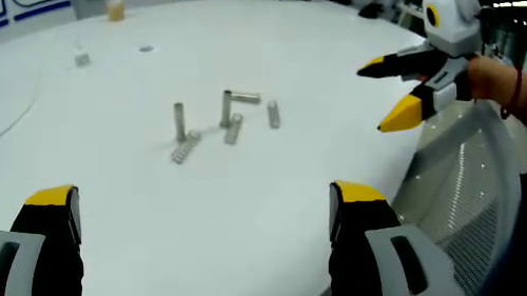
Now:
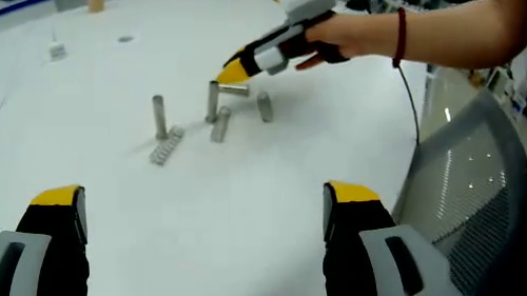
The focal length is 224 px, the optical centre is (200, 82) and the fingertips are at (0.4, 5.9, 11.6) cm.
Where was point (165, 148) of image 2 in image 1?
[184, 149]
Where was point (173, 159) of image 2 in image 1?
[190, 161]
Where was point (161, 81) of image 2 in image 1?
[181, 89]
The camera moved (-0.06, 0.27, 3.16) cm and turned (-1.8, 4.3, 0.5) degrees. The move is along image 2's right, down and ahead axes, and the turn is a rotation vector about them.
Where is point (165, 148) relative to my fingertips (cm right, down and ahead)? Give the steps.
In image 1: (184, 149)
Lens distortion: small
Corrected for the turn = (184, 149) rotated by (1.8, -4.3, -0.5) degrees = (168, 142)
Shift in y = 142 - 148 = -6 px, too small to triangulate
Depth by eye ~ 24.4 cm
Right of the camera ~ -4.0 cm
Down from the camera ~ 7.5 cm
From the fingertips = (right, down, depth) - fingertips = (-4.0, 7.5, 24.4) - (0.4, 5.9, 11.6) = (-4.4, 1.6, 12.8) cm
Would closing now pinch that exact spot? no
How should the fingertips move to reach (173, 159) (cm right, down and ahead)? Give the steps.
In image 1: (190, 161)
Lens distortion: small
Corrected for the turn = (190, 161) rotated by (1.8, -4.3, -0.5) degrees = (174, 154)
Shift in y = 154 - 159 = -5 px, too small to triangulate
Depth by eye ~ 23.3 cm
Right of the camera ~ -3.0 cm
Down from the camera ~ 8.4 cm
From the fingertips = (right, down, depth) - fingertips = (-3.0, 8.4, 23.3) - (0.4, 5.9, 11.6) = (-3.4, 2.5, 11.7) cm
Would closing now pinch that exact spot? no
